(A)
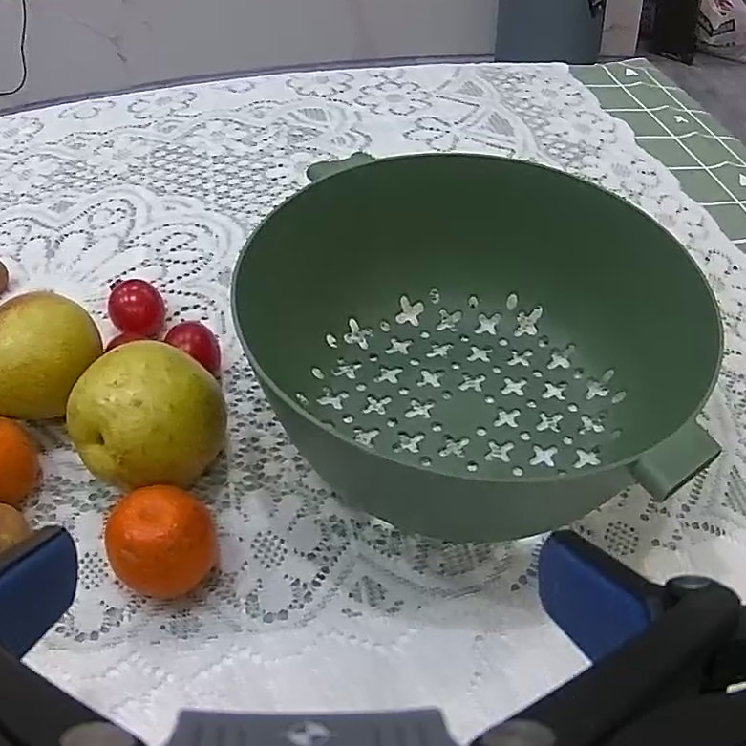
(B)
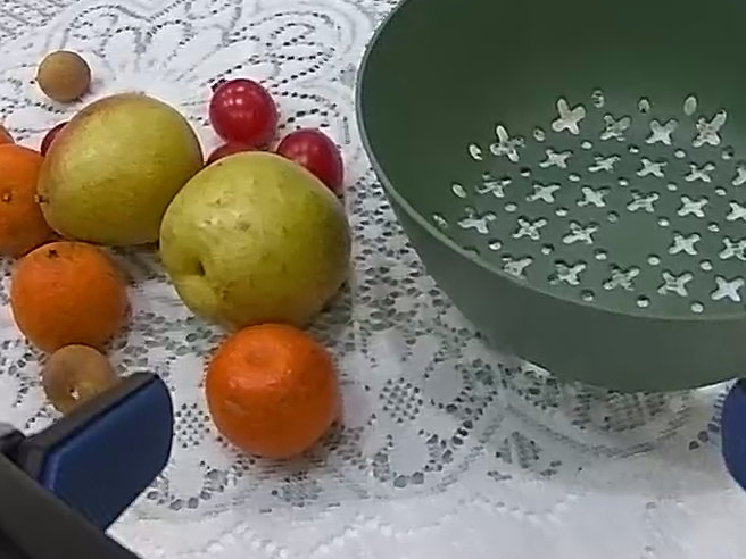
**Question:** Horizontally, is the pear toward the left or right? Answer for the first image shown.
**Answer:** left

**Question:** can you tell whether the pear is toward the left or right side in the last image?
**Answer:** left

